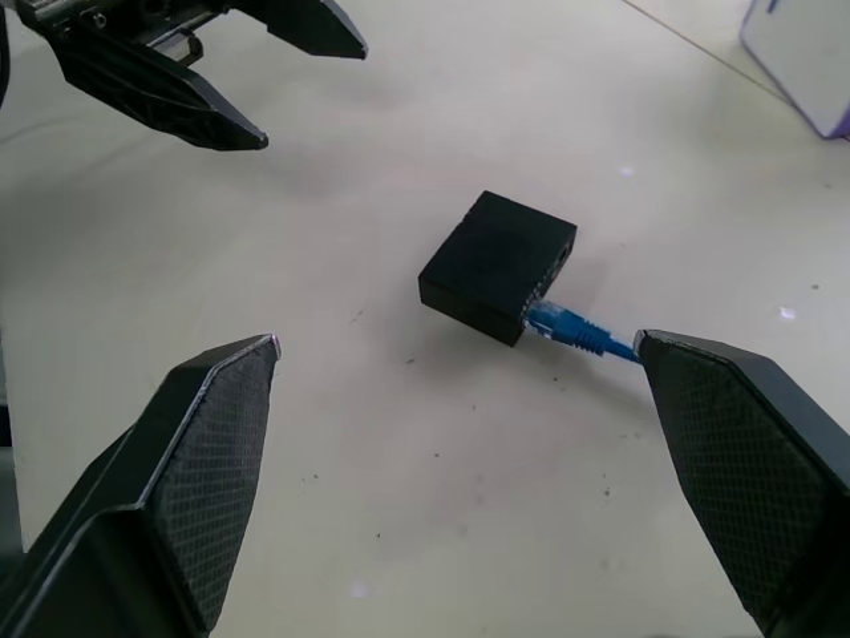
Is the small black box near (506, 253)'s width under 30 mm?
No
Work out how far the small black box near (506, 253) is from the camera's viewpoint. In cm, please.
It's 20.0 cm away.
